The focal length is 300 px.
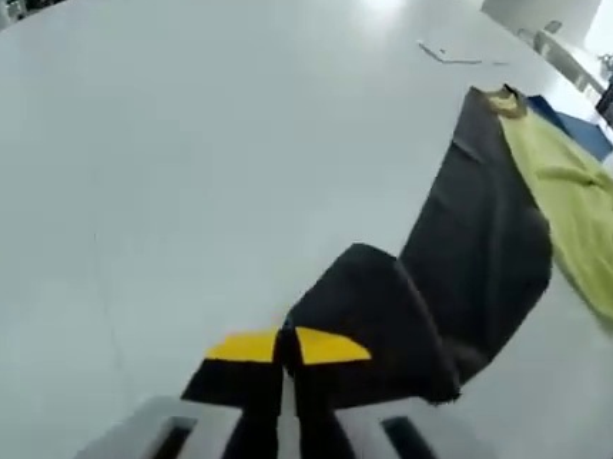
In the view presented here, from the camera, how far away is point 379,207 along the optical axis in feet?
0.66

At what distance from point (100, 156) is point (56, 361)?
0.15 meters

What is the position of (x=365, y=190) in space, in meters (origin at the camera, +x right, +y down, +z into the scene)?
(0.042, -0.027, 0.207)

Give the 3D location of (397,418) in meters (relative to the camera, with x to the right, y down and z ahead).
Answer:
(0.023, 0.046, 0.060)

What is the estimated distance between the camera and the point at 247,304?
15.5 cm

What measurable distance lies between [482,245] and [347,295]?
4.81 inches

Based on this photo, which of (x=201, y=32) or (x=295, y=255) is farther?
(x=201, y=32)

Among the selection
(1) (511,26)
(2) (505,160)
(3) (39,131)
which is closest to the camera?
(3) (39,131)

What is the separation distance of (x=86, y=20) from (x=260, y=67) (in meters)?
0.38

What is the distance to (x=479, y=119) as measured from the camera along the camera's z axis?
286 millimetres

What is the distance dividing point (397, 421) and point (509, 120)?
0.39 metres

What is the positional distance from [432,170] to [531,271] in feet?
0.40

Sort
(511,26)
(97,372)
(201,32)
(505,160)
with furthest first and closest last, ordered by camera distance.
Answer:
(511,26) > (201,32) > (505,160) > (97,372)

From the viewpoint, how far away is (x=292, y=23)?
0.34m

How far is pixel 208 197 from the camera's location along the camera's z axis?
0.602ft

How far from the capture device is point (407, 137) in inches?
9.69

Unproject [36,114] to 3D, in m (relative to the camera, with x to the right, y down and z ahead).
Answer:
(-0.274, -0.110, 0.195)

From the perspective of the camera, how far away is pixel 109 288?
0.14m

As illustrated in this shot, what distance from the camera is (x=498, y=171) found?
0.800ft

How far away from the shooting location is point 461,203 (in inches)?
8.41

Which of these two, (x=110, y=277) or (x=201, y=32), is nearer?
(x=110, y=277)

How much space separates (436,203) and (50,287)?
0.889 feet

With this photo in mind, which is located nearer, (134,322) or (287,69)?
(134,322)
